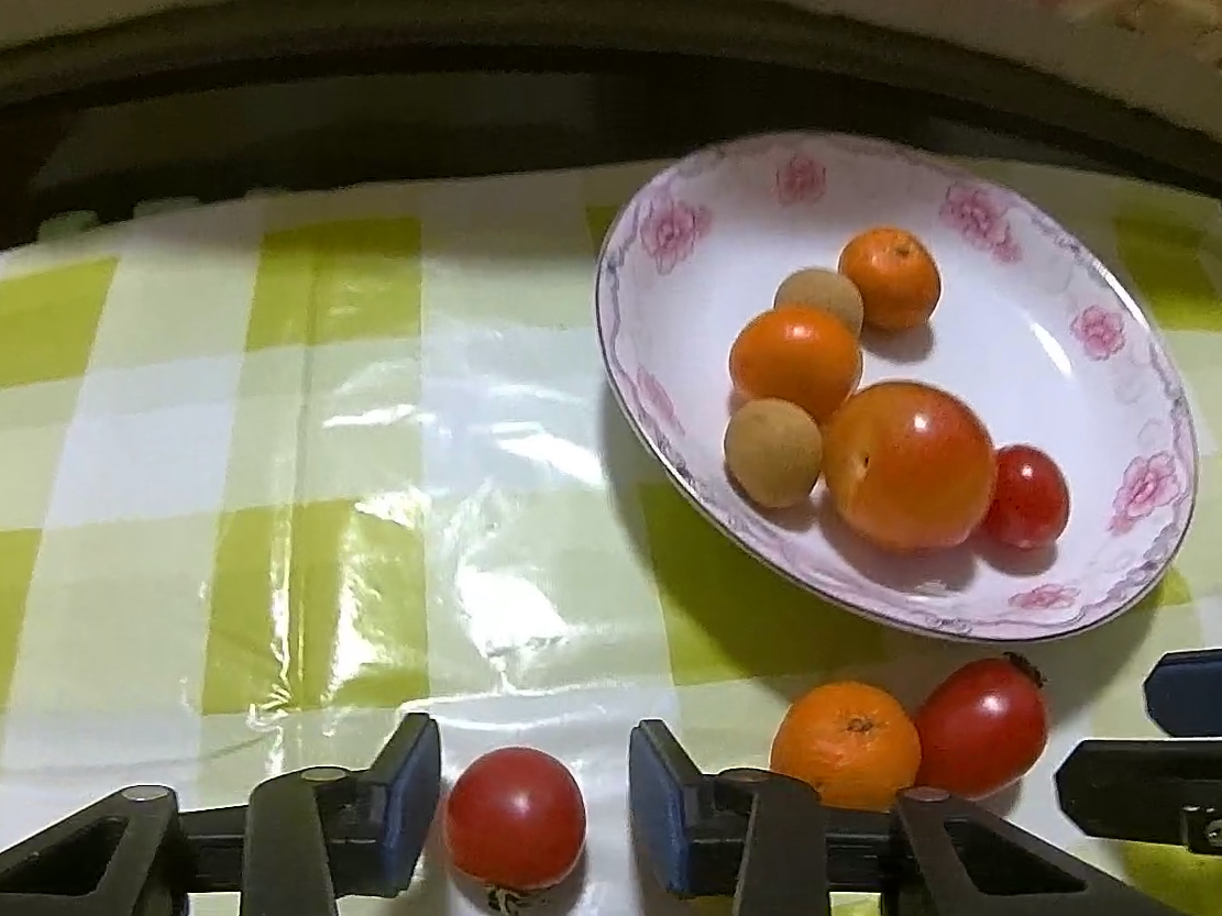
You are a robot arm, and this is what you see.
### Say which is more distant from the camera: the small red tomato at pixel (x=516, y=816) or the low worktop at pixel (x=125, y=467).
I'd go with the low worktop.

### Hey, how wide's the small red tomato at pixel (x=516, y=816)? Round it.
Looks like 3 cm.

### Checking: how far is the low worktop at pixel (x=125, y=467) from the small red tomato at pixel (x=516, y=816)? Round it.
Roughly 15 cm in a straight line.

